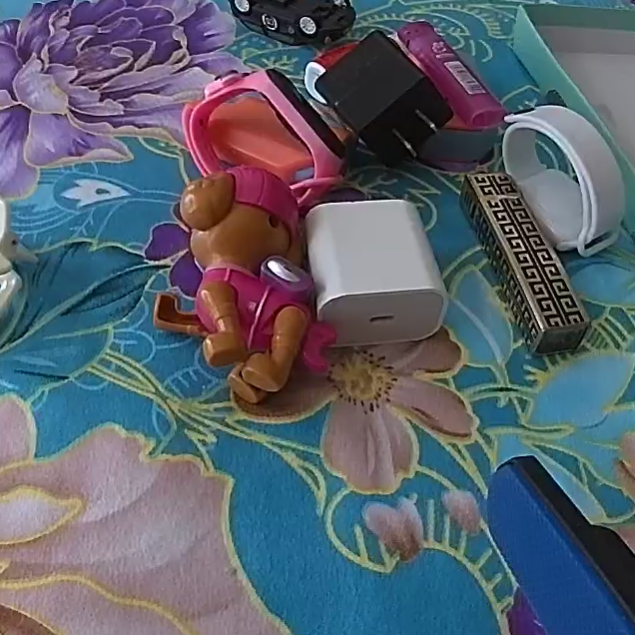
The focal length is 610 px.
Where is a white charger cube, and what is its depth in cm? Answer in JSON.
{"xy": [375, 273], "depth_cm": 18.6}
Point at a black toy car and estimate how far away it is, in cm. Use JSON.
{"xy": [291, 10], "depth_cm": 31.1}
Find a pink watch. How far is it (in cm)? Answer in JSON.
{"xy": [269, 133], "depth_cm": 24.7}
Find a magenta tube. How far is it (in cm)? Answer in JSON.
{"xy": [448, 73], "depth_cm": 25.4}
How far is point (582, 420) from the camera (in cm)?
16.9
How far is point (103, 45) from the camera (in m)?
0.345
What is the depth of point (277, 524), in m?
0.162
